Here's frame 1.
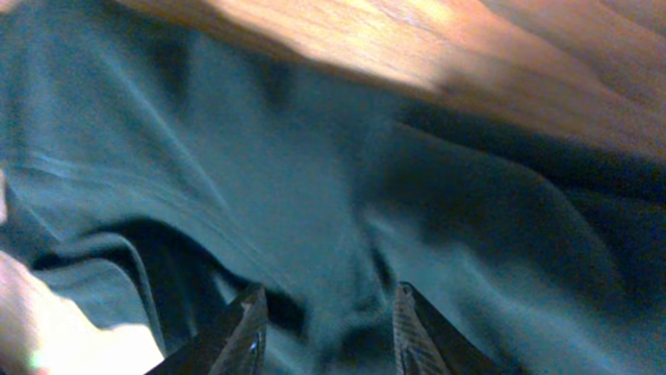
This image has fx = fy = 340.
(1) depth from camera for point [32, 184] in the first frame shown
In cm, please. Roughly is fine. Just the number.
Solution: 20
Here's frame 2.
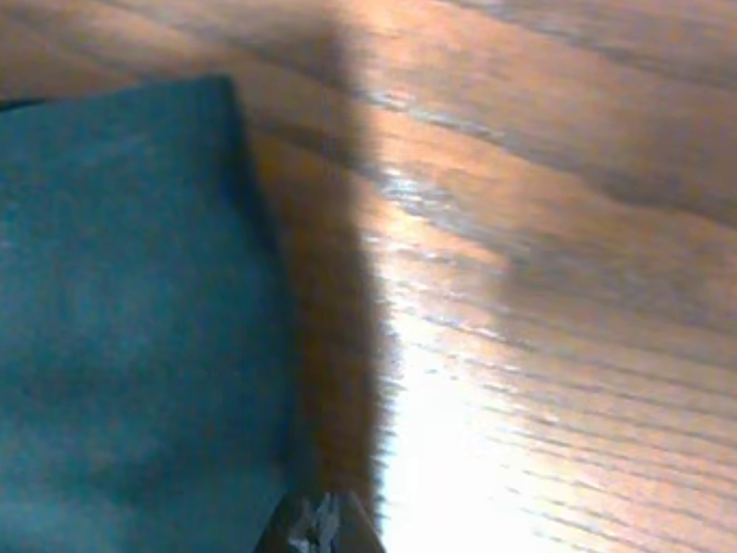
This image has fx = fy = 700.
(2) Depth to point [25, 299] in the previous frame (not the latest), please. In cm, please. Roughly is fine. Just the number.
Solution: 27
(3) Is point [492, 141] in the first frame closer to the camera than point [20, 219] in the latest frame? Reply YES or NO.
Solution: YES
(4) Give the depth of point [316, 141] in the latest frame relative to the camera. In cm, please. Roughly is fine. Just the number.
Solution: 16
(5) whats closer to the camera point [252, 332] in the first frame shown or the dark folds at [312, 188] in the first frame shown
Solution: point [252, 332] in the first frame shown
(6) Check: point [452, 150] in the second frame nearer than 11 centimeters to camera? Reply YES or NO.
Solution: NO
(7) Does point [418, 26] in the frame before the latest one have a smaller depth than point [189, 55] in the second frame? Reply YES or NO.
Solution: YES
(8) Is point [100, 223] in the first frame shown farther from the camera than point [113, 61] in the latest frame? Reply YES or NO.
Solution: YES
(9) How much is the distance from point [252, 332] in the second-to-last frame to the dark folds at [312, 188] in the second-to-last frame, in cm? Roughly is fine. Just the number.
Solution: 8
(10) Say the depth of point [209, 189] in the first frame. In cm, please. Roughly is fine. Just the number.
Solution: 16
